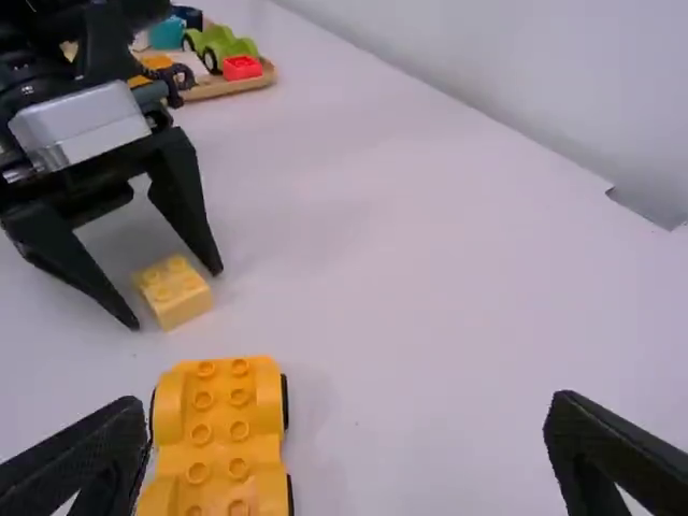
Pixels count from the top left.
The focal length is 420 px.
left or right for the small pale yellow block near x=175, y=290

Easy: left.

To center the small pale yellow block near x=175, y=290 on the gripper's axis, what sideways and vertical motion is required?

It's 3.9 inches left and 1.8 inches down.

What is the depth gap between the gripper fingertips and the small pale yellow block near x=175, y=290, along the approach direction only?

Still 5.4 inches.

